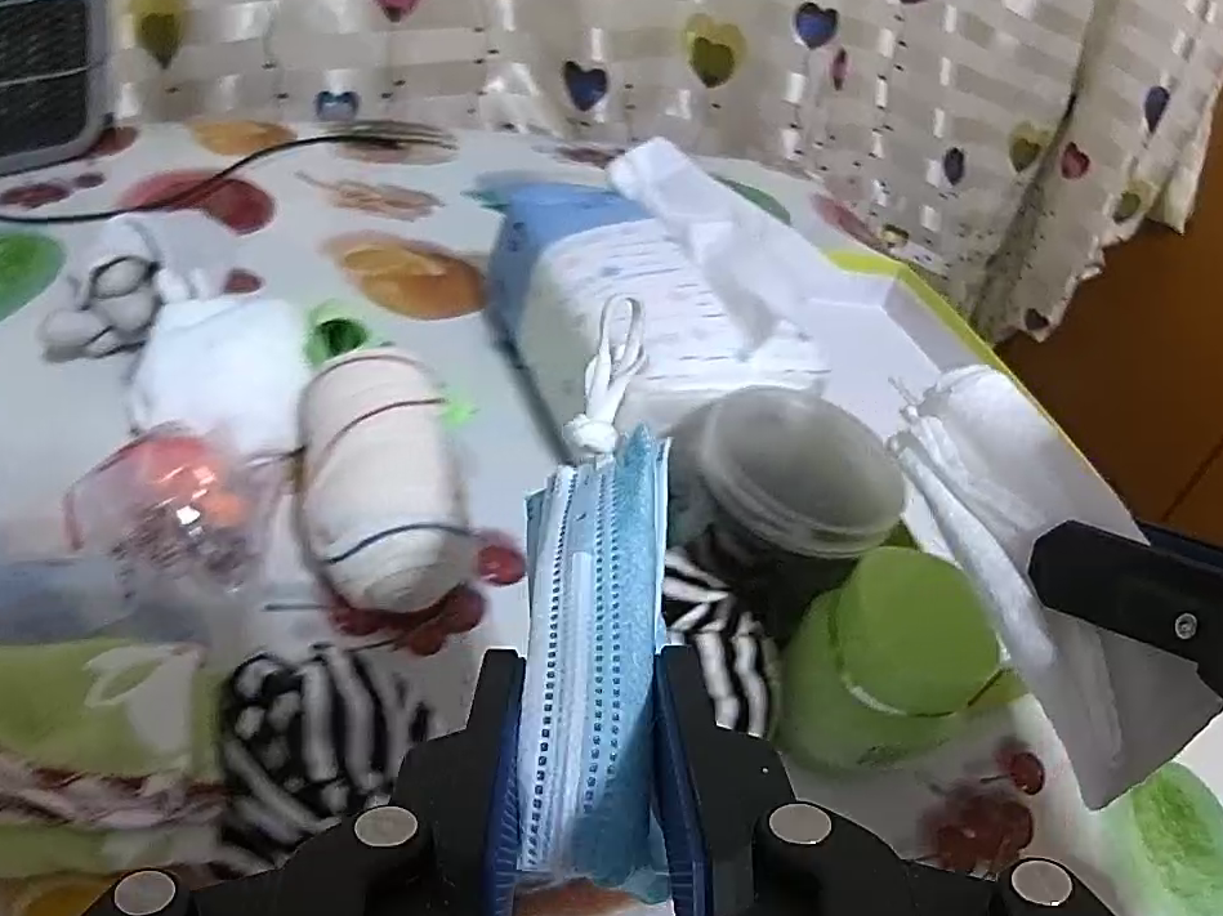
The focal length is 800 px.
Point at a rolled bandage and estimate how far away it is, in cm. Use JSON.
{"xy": [379, 482], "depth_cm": 21.9}
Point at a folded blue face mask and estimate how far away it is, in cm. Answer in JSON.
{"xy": [598, 572], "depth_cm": 12.5}
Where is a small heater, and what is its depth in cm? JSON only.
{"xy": [18, 63], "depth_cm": 33.3}
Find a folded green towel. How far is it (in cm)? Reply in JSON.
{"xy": [5, 727], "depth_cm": 14.0}
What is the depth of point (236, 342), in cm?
24.9
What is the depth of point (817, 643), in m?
0.22
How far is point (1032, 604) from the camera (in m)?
0.15
